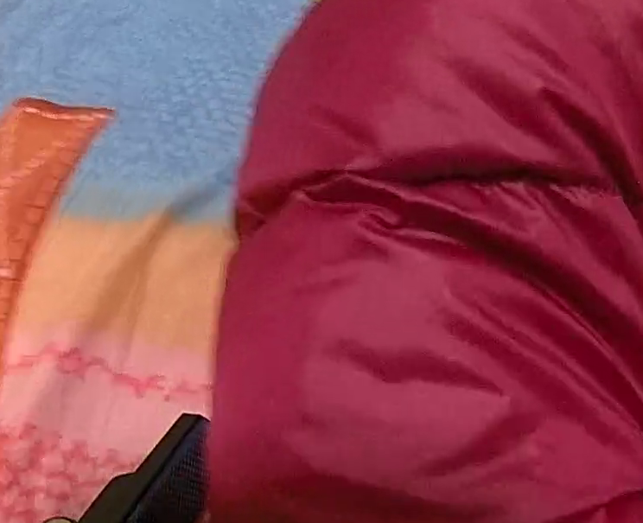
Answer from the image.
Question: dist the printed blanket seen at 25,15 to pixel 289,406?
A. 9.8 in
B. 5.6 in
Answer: A.

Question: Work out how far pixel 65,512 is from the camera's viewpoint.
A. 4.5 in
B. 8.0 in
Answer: A.

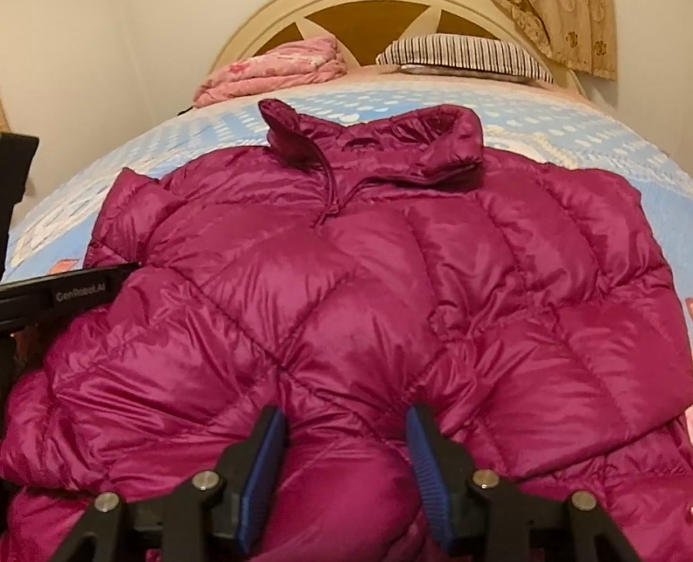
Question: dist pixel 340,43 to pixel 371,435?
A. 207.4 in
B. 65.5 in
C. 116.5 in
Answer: B.

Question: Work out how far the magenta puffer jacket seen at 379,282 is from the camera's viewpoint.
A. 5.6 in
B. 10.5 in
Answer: A.

